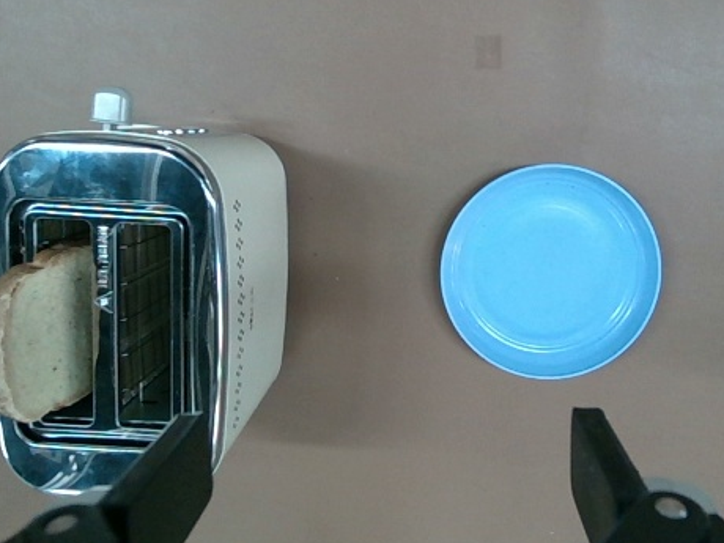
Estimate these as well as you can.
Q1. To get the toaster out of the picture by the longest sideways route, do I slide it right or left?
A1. right

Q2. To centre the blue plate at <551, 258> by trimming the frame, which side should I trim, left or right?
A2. left

